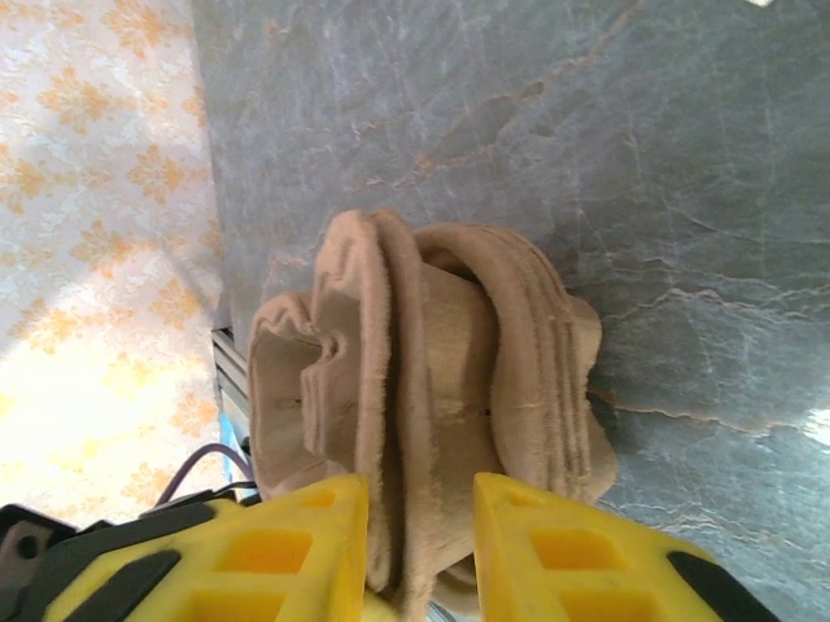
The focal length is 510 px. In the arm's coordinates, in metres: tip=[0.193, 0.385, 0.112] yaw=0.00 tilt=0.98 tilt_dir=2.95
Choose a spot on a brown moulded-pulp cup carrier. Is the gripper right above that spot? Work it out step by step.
Brown moulded-pulp cup carrier: at (428, 349)
Spot straight below the gripper: (533, 447)
Gap right in the image ≈ -0.015 m
Gap up in the image ≈ 0.021 m
Image right, in the arm's axes = (cos(yaw), sin(yaw)) = (cos(0.00), sin(0.00)) = (1.000, 0.000)
Image up, in the arm's axes = (-sin(yaw), cos(yaw)) = (0.000, 1.000)
Move = gap right × image right + gap up × image up = -0.015 × (1.000, 0.000) + 0.021 × (0.000, 1.000) = (-0.015, 0.021) m
New position = tip + move = (0.193, 0.385) + (-0.015, 0.021) = (0.178, 0.406) m
Distance to move = √((-0.015)² + 0.021²) = 0.026 m
Lined up (within 0.02 m)? 0.026 ≥ 0.02, so no
